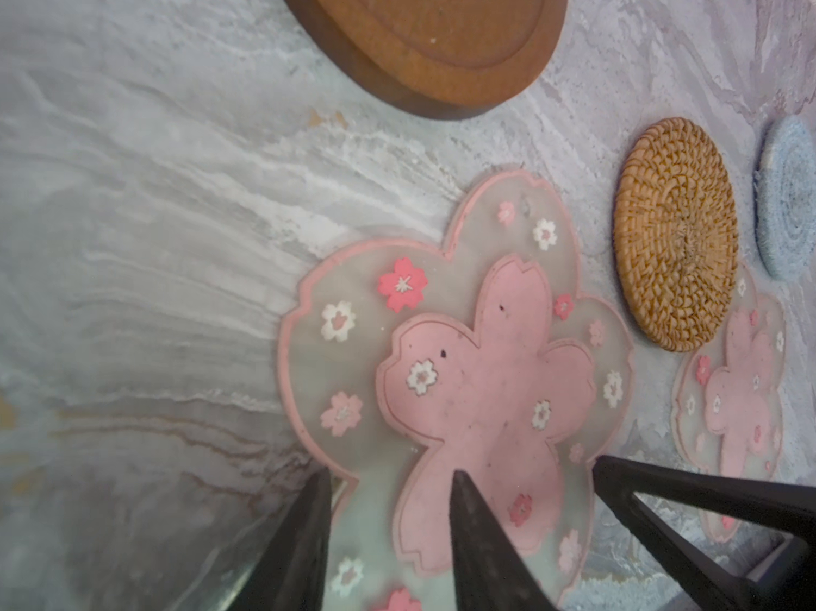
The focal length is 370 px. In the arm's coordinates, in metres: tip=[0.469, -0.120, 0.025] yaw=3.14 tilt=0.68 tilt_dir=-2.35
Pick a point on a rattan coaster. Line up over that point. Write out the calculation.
Rattan coaster: at (677, 233)
Where the gripper would land: (375, 473)
Offset right in the picture ≈ 0.162 m
Offset up in the picture ≈ 0.072 m
Picture right, in the arm's axes = (cos(yaw), sin(yaw)) = (cos(3.14), sin(3.14)) = (-1.000, 0.002)
Picture up, in the arm's axes = (-sin(yaw), cos(yaw)) = (-0.002, -1.000)
Move = offset right · picture right + offset up · picture up = 0.162 · (-1.000, 0.002) + 0.072 · (-0.002, -1.000) = (-0.162, -0.072) m
New position = tip + move = (0.469, -0.120) + (-0.162, -0.072) = (0.307, -0.192) m
Distance to move = √((-0.162)² + (-0.072)²) = 0.177 m
Already lined up (within 0.02 m)? 0.177 ≥ 0.02, so no
